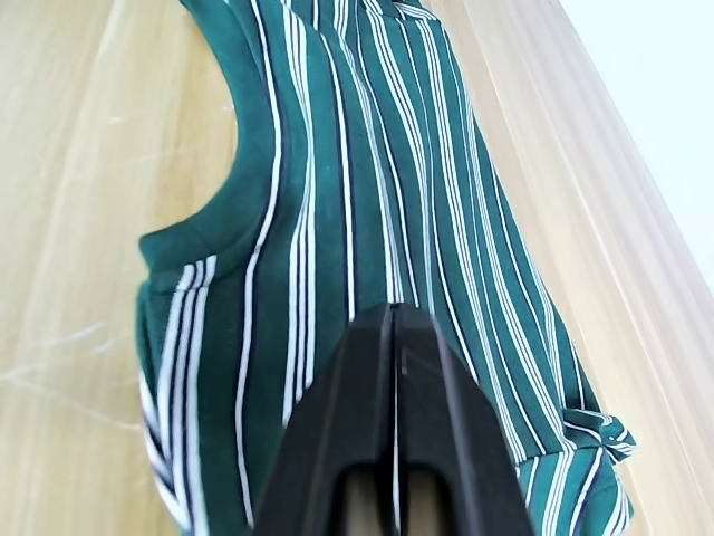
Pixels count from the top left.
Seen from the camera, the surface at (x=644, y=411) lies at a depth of 33.5 cm.
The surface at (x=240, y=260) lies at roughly 13.6 cm from the camera.
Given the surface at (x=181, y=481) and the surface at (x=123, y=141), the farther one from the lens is the surface at (x=123, y=141).
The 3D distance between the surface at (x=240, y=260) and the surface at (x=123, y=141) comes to 6.6 cm.
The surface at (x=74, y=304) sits 10.8 cm from the camera.
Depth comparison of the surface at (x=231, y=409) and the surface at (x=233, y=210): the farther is the surface at (x=233, y=210).
